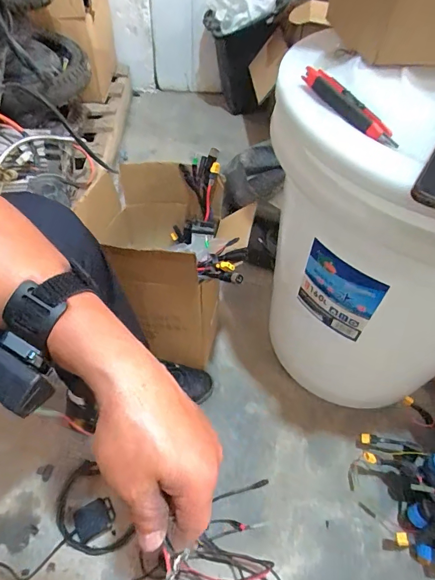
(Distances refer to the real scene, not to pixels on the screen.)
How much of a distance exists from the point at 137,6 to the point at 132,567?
152.5cm

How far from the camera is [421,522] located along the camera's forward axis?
60.0 centimetres

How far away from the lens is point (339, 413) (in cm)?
77.7

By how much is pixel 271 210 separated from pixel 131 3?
870 mm

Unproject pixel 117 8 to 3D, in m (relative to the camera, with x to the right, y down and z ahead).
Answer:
(-0.339, -0.951, 1.326)

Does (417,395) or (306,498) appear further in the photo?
(417,395)

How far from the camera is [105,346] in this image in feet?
0.88

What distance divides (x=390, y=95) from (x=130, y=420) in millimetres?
478

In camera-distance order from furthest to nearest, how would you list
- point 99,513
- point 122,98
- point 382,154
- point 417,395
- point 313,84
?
point 122,98 > point 417,395 > point 99,513 > point 313,84 > point 382,154

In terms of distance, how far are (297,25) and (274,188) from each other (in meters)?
0.42

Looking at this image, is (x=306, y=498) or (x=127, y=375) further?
(x=306, y=498)

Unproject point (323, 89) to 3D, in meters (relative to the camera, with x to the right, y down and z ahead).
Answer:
(0.117, -0.223, 0.435)

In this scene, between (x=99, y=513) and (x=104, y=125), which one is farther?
(x=104, y=125)

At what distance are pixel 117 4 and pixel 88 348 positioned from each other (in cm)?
147.6

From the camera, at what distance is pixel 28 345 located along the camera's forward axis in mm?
282

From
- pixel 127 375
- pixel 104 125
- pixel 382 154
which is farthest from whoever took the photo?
pixel 104 125

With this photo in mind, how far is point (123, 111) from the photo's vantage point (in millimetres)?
1336

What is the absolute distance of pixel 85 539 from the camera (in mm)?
609

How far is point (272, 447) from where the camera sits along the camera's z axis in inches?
28.80

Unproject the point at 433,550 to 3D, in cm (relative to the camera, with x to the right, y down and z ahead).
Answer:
(33.4, 40.4, 60.7)

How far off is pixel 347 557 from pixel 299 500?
0.10 m

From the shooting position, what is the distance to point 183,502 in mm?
250

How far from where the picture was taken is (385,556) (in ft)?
2.03
